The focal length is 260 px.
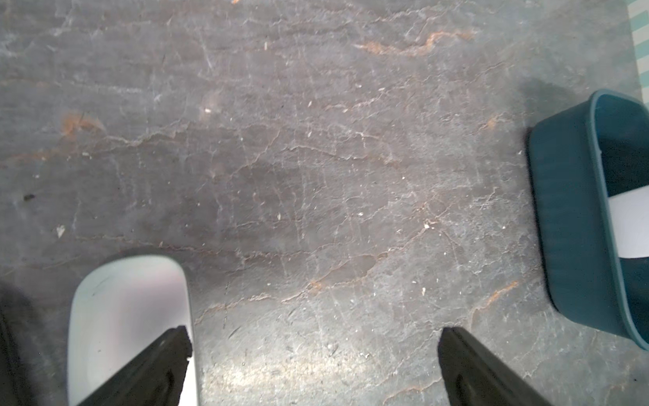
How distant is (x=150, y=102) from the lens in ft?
0.542

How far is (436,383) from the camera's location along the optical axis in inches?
9.27

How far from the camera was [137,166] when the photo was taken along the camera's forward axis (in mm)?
158

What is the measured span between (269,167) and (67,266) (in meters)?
0.130

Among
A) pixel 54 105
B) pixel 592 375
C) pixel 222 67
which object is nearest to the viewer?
pixel 54 105

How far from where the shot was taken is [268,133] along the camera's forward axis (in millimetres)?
197

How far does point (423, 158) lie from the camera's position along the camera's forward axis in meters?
0.260

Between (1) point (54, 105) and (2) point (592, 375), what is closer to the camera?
(1) point (54, 105)

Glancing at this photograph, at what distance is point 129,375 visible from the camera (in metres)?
0.071

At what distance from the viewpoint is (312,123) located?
0.213m

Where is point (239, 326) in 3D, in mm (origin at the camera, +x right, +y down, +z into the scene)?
(-57, 77, 174)

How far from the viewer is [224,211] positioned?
0.177 metres

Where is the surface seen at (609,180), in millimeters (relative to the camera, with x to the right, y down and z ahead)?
(381, -28, 374)

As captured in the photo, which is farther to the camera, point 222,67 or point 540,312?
point 540,312

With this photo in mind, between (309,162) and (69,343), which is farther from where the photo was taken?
(309,162)

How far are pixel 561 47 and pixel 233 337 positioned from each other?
0.557 m

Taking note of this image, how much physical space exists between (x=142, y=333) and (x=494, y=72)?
41.4 centimetres

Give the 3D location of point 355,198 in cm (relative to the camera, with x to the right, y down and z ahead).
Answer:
(2.6, -0.4, 22.3)

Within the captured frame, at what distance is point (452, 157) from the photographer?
277 mm

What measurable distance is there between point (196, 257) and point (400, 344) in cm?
17.4

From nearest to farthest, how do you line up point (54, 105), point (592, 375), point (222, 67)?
point (54, 105) → point (222, 67) → point (592, 375)

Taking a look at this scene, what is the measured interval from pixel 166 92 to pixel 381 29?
205 millimetres

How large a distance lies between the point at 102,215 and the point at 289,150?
0.414ft
